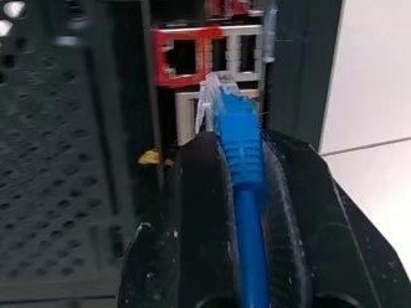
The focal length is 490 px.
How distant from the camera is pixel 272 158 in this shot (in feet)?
0.264

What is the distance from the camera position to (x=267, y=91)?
16.4 centimetres

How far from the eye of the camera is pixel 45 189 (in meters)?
0.177

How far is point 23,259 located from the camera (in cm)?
20.0

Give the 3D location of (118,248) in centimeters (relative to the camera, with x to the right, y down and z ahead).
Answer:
(-3.6, 3.8, 20.4)

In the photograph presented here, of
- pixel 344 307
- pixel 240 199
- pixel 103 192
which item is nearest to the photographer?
pixel 344 307

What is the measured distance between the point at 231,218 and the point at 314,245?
0.037ft

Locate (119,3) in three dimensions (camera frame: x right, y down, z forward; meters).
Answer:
(-0.025, -0.043, 0.137)

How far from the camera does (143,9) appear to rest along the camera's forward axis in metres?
0.140

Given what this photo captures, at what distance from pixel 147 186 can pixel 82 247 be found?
0.041 meters

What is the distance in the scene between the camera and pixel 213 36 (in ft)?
0.482

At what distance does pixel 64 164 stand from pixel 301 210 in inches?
4.65

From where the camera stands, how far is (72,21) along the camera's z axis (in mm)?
137

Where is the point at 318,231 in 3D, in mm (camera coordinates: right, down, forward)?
(15, 10, 67)

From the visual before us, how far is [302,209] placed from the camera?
69 millimetres

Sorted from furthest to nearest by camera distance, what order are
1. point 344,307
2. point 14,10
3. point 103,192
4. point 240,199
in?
point 103,192 > point 14,10 > point 240,199 > point 344,307

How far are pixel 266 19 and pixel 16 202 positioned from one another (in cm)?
11.1

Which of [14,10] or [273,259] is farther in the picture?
[14,10]

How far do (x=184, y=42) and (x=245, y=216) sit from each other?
82 millimetres

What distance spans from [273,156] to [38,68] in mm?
93

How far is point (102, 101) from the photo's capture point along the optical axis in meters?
0.156

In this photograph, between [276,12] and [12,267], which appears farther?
[12,267]
